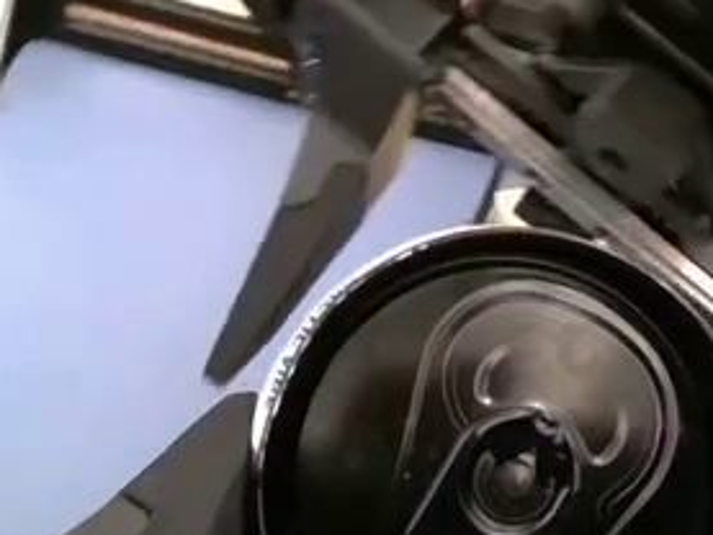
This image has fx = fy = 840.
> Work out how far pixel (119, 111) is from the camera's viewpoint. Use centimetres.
roughly 62.0 cm
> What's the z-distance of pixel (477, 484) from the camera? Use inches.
roughly 3.5 in
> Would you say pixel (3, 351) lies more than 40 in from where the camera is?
no
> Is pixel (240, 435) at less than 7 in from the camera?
yes
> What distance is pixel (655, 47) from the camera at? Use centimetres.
roughly 15.9 cm
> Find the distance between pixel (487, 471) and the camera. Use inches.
roughly 3.5 in
